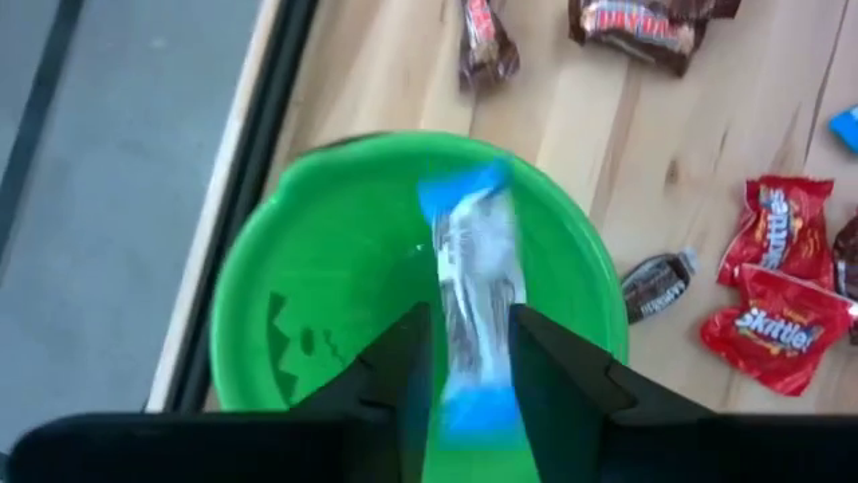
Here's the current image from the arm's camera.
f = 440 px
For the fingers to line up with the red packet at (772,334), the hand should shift 206 mm to the right.
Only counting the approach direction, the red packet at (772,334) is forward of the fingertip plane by 142 mm.
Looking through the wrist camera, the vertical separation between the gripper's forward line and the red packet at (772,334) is 91 mm down.
